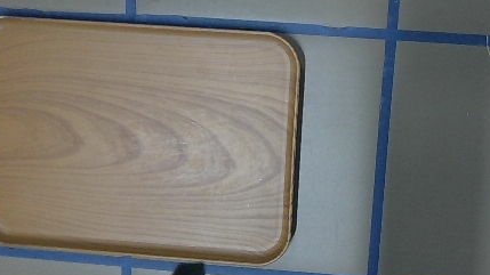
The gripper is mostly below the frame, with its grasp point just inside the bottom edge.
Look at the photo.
[request] how far is the tray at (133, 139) in front of gripper along the direction its pointing
Options: 34.6 cm | 3.6 cm | 7.7 cm | 16.3 cm
[reply] 34.6 cm
[request] From the wrist camera, does the tray show up left or right of the gripper?
Options: left | right
[reply] left
